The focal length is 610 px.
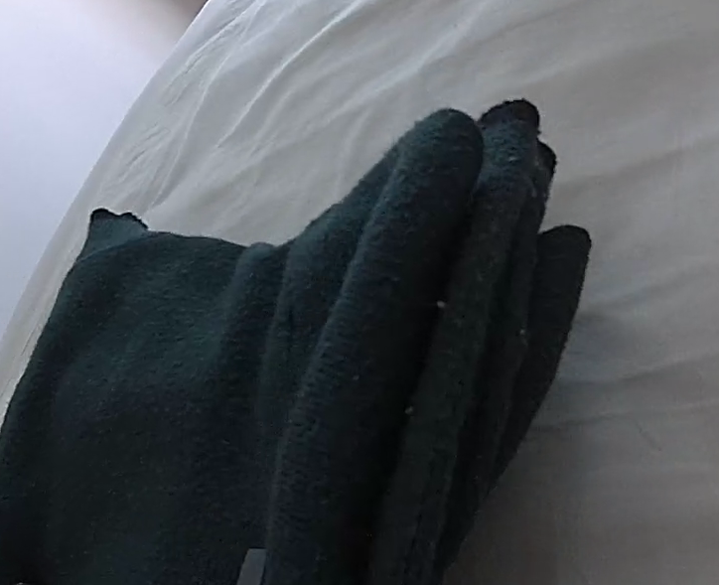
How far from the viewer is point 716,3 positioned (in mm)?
187

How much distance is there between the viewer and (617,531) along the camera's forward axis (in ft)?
0.362

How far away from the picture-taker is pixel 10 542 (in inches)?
8.09

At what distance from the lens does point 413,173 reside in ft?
0.362

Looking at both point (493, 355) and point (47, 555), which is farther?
point (47, 555)

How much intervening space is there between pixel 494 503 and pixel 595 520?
0.082 feet

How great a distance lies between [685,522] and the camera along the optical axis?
4.02 inches

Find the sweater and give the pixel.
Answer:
(153, 396)

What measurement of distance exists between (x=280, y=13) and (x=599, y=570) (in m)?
0.596

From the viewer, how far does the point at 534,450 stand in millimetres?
133

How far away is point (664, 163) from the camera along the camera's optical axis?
6.33 inches

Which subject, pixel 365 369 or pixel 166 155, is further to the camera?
pixel 166 155

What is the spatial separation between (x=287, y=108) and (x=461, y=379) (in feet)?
1.056

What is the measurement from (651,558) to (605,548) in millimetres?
11

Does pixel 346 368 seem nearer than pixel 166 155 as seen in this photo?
Yes

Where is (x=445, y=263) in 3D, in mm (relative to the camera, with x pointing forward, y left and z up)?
(104, -15, 5)

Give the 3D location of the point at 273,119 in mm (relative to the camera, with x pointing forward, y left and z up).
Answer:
(388, 55, 115)

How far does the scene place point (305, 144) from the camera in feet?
1.066
